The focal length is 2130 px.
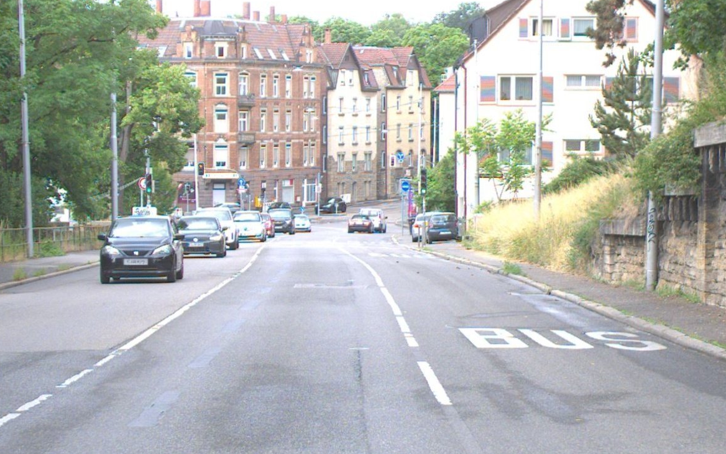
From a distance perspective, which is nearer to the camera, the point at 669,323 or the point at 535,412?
the point at 535,412

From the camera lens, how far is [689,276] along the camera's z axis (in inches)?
1429

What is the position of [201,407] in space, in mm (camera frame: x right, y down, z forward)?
(-1234, 1368, 16266)

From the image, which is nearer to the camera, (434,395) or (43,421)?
(43,421)

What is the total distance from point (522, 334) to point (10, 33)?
94.2 ft

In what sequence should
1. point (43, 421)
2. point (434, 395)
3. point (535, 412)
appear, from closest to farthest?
1. point (43, 421)
2. point (535, 412)
3. point (434, 395)

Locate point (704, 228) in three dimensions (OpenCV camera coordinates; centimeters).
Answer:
(566, 3, 3532)

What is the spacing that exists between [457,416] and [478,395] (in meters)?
1.76

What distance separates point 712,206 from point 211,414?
62.7 feet

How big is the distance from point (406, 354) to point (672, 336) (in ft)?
15.1

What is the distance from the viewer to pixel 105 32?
246ft

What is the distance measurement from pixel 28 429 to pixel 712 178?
65.4 feet

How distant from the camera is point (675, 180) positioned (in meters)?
35.8

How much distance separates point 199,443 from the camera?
13.8 meters

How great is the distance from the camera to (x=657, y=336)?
26165 millimetres

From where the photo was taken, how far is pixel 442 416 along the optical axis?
1594 centimetres

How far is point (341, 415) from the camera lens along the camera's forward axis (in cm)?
1583

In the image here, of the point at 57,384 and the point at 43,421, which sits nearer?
the point at 43,421

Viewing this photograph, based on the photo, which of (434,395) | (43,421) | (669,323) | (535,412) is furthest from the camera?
(669,323)

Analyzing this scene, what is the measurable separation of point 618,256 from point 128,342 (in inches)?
854

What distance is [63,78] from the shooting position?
7538 centimetres

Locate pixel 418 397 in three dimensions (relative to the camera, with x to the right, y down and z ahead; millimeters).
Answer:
(450, 1374, 17326)

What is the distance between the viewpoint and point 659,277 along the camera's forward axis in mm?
39003
